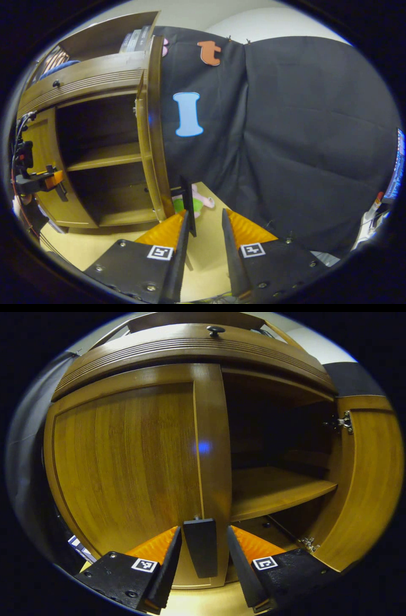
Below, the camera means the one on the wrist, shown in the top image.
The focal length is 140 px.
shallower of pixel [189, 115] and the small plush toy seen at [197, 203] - The small plush toy seen at [197, 203].
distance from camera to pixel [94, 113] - 46.8 centimetres.
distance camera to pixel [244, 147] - 106.7 centimetres.
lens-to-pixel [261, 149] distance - 91.8 centimetres.
